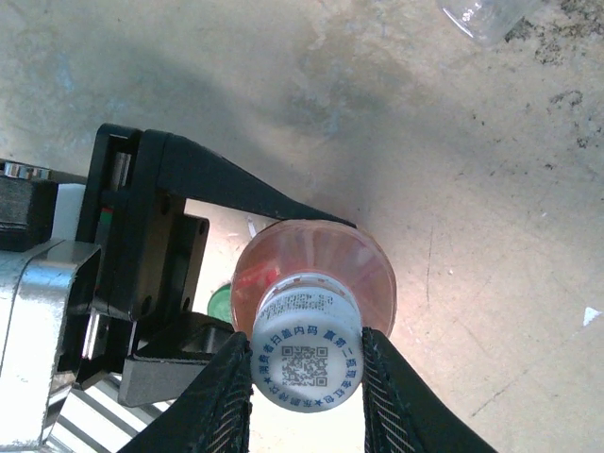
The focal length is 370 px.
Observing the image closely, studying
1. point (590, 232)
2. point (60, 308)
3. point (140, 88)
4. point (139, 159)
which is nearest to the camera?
point (60, 308)

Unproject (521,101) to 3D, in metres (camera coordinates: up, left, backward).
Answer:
(0.086, -0.154, -0.257)

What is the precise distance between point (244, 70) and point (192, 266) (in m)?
0.170

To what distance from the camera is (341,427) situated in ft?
0.915

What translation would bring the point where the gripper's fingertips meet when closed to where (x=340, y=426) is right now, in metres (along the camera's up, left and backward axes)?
(-0.121, -0.027, -0.183)

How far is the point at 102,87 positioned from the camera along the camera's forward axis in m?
0.298

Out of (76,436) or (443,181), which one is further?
(76,436)

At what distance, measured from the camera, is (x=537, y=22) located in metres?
0.255

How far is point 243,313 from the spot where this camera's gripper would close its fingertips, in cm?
5.2

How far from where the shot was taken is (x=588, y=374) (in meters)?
0.256

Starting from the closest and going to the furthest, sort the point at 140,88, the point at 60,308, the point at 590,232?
the point at 60,308
the point at 590,232
the point at 140,88

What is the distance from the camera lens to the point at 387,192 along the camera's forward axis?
271 millimetres

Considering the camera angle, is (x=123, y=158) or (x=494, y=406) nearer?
(x=123, y=158)

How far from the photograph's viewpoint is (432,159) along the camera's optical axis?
26.6 cm

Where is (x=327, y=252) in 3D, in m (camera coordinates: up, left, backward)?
(-0.010, -0.009, -0.134)

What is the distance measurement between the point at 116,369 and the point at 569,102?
0.315m

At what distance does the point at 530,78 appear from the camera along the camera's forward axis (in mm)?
256

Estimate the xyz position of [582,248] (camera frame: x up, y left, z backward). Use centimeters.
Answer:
(-1.7, -19.5, -25.4)

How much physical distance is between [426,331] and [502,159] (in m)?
0.135

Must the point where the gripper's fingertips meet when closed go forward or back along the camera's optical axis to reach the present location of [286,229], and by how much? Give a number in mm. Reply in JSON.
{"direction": "forward", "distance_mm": 43}

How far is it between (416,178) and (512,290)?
0.104 meters

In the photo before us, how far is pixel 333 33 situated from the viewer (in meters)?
0.273

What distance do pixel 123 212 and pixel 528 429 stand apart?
30.2 centimetres

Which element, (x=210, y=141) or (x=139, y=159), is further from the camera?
(x=210, y=141)

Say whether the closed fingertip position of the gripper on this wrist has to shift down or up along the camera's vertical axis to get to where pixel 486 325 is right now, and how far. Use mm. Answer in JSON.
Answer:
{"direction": "down", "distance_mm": 40}

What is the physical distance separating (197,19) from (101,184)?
209 millimetres

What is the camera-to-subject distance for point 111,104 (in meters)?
0.298
